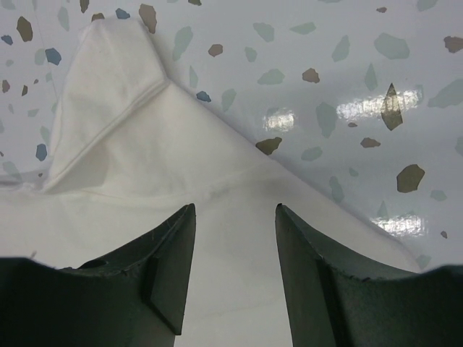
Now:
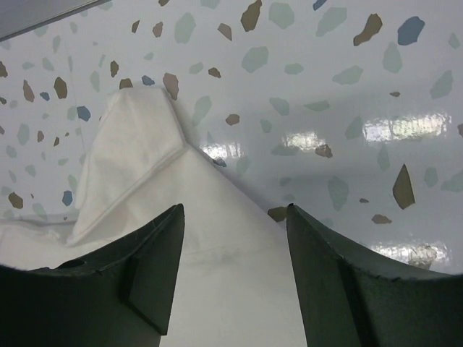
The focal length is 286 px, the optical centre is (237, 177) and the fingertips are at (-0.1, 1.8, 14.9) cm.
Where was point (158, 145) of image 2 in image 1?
[137, 79]
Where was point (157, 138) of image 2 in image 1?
[136, 71]
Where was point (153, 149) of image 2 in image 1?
[132, 83]
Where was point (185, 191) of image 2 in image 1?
[168, 129]
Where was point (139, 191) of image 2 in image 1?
[119, 129]
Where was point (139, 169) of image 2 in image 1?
[118, 104]
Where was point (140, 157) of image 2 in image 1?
[119, 92]
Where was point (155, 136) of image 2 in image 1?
[134, 69]
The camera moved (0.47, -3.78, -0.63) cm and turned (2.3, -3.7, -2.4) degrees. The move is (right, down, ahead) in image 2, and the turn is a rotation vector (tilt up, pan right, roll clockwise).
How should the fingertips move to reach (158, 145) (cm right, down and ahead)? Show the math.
Same point in image 1: (137, 79)
Lens distortion: small
Corrected for the turn = (137, 79) rotated by (-2.3, 3.7, 2.4) degrees = (162, 90)
Shift in y = 90 − 145 = -55 px
Pixels from centre = 90 − 177 = -87 px
Depth = (focal length × move down − pixels from centre × move ahead) / shift = (286 × (-3.78) − (-87) × (-0.63)) / (-55) = (-1081.08 − 54.81) / (-55) = -1135.89 / (-55) = 20.7 cm
Right of the camera = (x − centre x) × depth / focal length = (158 − 237) × 20.7 / 286 = -5.7 cm
Down from the camera = (y − centre y) × depth / focal length = (145 − 177) × 20.7 / 286 = -2.3 cm
From the fingertips = (right, down, depth) − fingertips = (-5.7, -2.3, 20.7) − (-0.1, 1.8, 14.9) = (-5.6, -4.1, 5.8) cm
Between the fingers? no
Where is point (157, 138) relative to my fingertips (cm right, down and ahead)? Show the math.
Same point in image 1: (136, 71)
Lens distortion: small
Corrected for the turn = (136, 71) rotated by (-2.3, 3.7, 2.4) degrees = (162, 82)
Shift in y = 82 − 138 = -56 px
Pixels from centre = 82 − 177 = -95 px
Depth = (focal length × move down − pixels from centre × move ahead) / shift = (286 × (-3.78) − (-95) × (-0.63)) / (-56) = (-1081.08 − 59.85) / (-56) = -1140.93 / (-56) = 20.4 cm
Right of the camera = (x − centre x) × depth / focal length = (157 − 237) × 20.4 / 286 = -5.7 cm
Down from the camera = (y − centre y) × depth / focal length = (138 − 177) × 20.4 / 286 = -2.8 cm
From the fingertips = (right, down, depth) − fingertips = (-5.7, -2.8, 20.4) − (-0.1, 1.8, 14.9) = (-5.6, -4.6, 5.5) cm
Between the fingers? no
